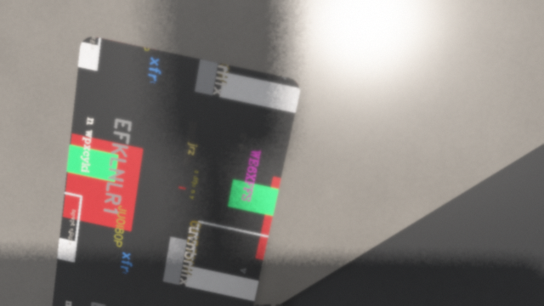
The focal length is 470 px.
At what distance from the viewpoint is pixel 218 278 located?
12.5cm

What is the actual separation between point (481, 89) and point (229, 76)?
0.196 feet

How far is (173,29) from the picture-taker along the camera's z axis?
0.112 m

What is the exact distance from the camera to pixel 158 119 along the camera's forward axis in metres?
0.116

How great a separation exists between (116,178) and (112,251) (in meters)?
0.020

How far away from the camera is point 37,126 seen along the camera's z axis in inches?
4.70

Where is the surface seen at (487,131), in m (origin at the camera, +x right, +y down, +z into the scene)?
(0.052, -0.005, 0.114)

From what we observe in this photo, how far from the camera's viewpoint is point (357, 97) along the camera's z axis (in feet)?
0.372

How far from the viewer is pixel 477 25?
108 millimetres

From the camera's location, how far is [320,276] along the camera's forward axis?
12.4 cm

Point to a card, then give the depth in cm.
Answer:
(169, 178), 12.0 cm

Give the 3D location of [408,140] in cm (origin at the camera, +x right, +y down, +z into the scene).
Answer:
(3.3, -0.3, 11.5)

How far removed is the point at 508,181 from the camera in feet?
0.385
